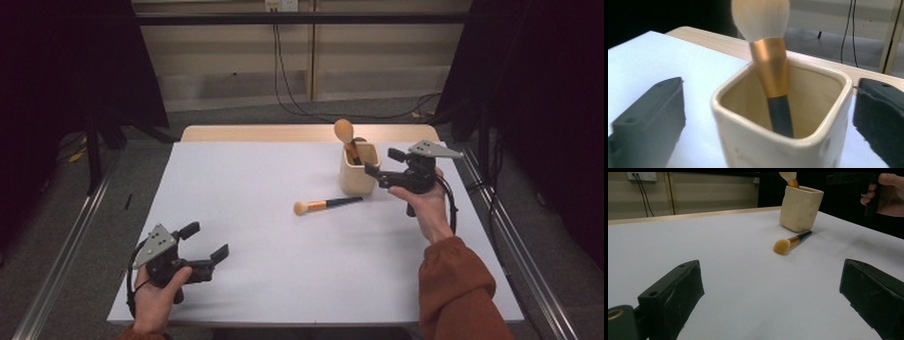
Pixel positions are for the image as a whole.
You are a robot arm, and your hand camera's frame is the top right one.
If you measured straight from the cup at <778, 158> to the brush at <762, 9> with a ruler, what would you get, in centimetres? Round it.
10 centimetres.
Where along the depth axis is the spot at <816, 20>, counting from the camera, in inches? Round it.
57 inches.
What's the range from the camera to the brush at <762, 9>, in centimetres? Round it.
16 centimetres.
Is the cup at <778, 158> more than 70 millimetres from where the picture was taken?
Yes.
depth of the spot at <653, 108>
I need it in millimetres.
72 millimetres.
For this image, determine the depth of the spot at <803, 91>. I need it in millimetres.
193 millimetres.
